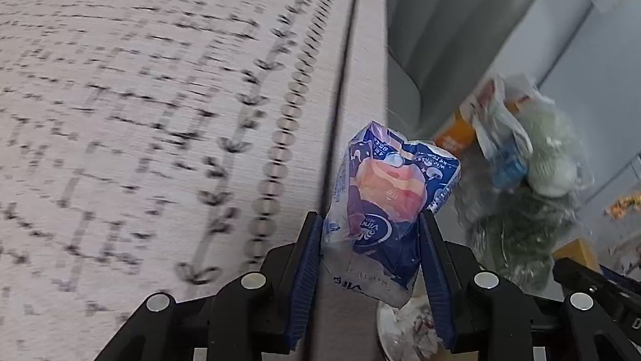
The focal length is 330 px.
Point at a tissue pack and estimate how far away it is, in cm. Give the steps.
Location: (389, 177)
Edge pixels: (352, 290), (410, 141)
Apparent span = sqrt((410 - 352)**2 + (290 - 141)**2) = 160 px
True span ~ 6.6 cm
Distance = focal length * true span / apparent span = 330 * 6.6 / 160 = 13.6 cm
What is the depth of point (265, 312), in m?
0.067
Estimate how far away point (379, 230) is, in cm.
11.1
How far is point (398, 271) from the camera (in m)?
0.110
